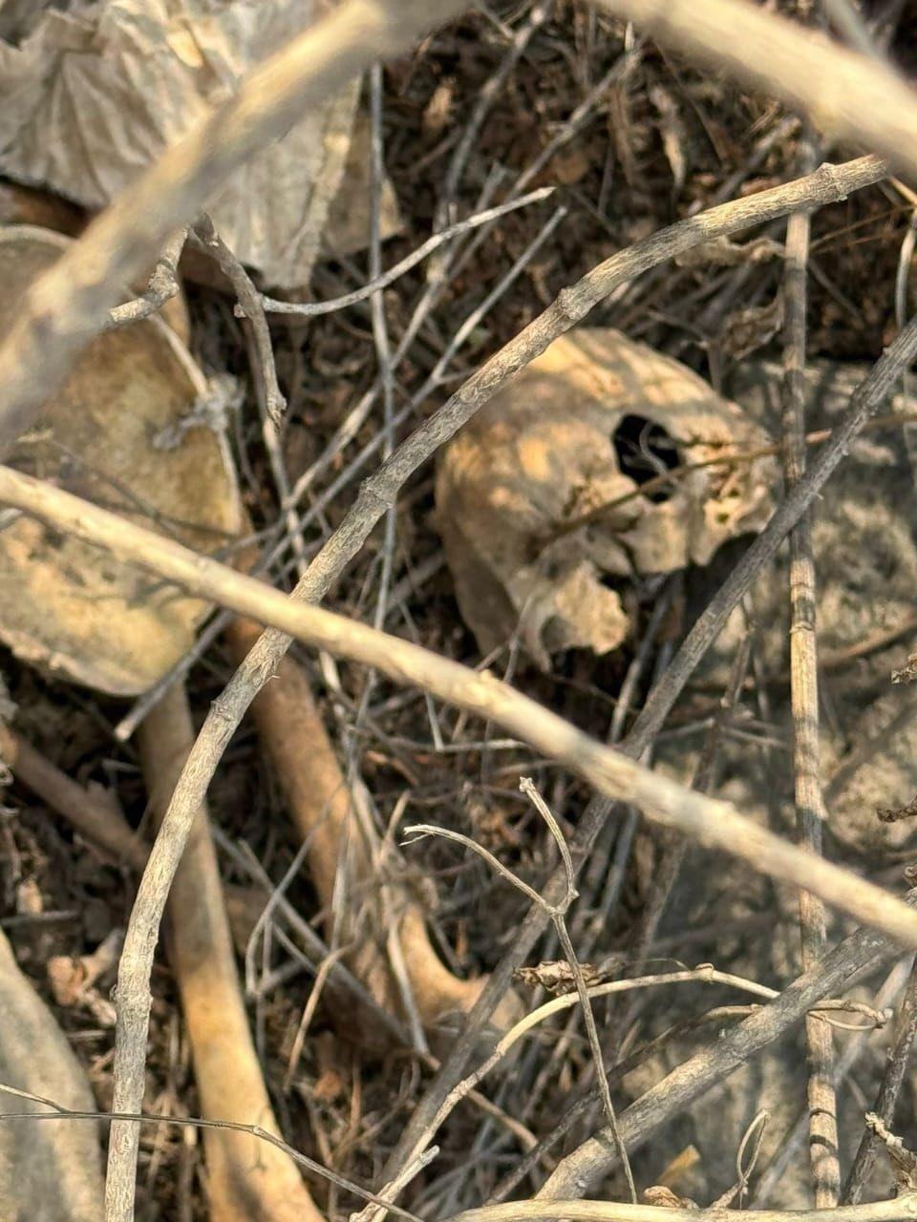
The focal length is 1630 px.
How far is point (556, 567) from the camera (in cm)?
62.0
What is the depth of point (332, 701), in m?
0.655
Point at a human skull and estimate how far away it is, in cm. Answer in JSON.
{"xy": [588, 493], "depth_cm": 61.3}
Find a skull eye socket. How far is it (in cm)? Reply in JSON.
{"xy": [646, 454], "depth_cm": 61.9}
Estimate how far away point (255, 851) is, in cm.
65.6
